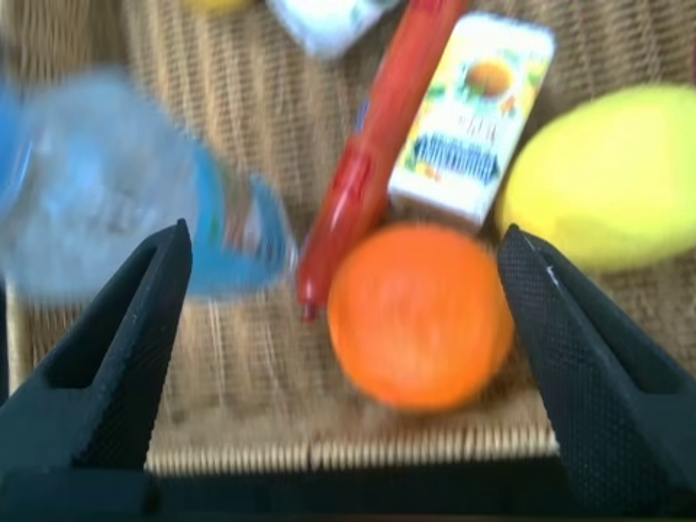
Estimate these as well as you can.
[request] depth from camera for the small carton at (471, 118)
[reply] 19.1 cm or so.
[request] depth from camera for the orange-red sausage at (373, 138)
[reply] 21.3 cm or so.
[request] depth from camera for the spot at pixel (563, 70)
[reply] 23.2 cm or so.
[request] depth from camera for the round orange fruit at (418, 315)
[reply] 16.2 cm or so.
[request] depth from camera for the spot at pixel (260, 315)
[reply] 24.5 cm or so.
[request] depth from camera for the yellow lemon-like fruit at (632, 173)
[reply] 16.3 cm or so.
